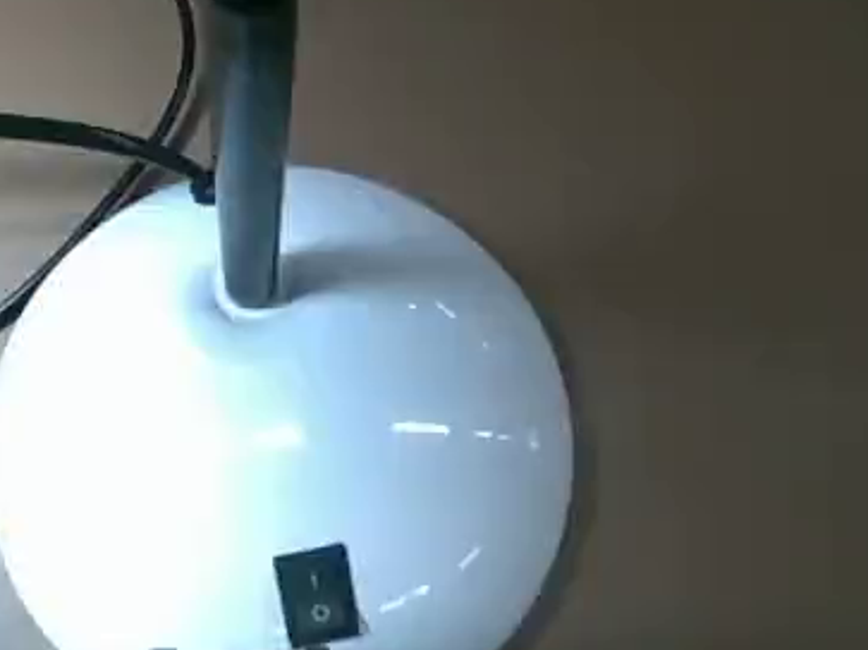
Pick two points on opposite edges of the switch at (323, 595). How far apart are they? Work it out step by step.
Physical size ≈ 1.5 cm
Edge pixels: (280, 603), (353, 590)
Size in pixels = √((353 − 280)² + (603 − 590)²) = 74 px
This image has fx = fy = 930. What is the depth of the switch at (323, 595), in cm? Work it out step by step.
Depth = focal length × physical size / size in pixels = 930 × 1.5 / 74 = 18.9 cm
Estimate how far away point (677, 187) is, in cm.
24.6
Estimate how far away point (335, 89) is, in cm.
24.8
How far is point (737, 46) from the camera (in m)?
0.255
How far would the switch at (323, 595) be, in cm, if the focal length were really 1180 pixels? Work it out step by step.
Depth = focal length × physical size / size in pixels = 1180 × 1.5 / 74 = 23.9 cm
